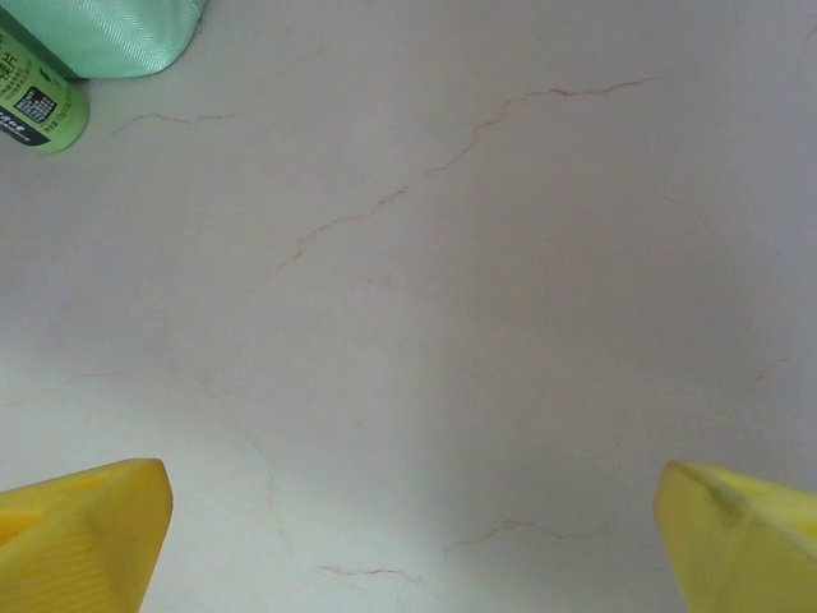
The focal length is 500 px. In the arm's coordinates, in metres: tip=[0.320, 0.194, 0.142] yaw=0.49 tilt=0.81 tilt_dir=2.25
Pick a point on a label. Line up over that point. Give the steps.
Label: pixel (31, 111)
Where the gripper would land: (471, 479)
Offset right in the picture ~ -0.250 m
Offset up in the picture ~ 0.205 m
Picture right, in the arm's axes = (cos(yaw), sin(yaw)) = (cos(0.49), sin(0.49)) = (0.882, 0.471)
Picture up, in the arm's axes = (-sin(yaw), cos(yaw)) = (-0.471, 0.882)
Move = offset right * picture right + offset up * picture up = -0.250 * (0.882, 0.471) + 0.205 * (-0.471, 0.882) = (-0.317, 0.063) m
Goal = tip + move = (0.320, 0.194) + (-0.317, 0.063) = (0.003, 0.257) m
Distance to move = sqrt((-0.317)**2 + 0.063**2) = 0.323 m
Lined up before moving (within 0.02 m)? 0.323 >= 0.02, so no
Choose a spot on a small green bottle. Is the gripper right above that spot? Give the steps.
Small green bottle: pixel (64, 125)
Where the gripper would land: (471, 479)
Offset right in the picture ~ -0.246 m
Offset up in the picture ~ 0.208 m
Picture right, in the arm's axes = (cos(yaw), sin(yaw)) = (cos(0.49), sin(0.49)) = (0.882, 0.471)
Picture up, in the arm's axes = (-sin(yaw), cos(yaw)) = (-0.471, 0.882)
Move = offset right * picture right + offset up * picture up = -0.246 * (0.882, 0.471) + 0.208 * (-0.471, 0.882) = (-0.315, 0.068) m
Goal = tip + move = (0.320, 0.194) + (-0.315, 0.068) = (0.005, 0.262) m
Distance to move = sqrt((-0.315)**2 + 0.068**2) = 0.322 m
Lined up (within 0.02 m)? 0.322 >= 0.02, so no
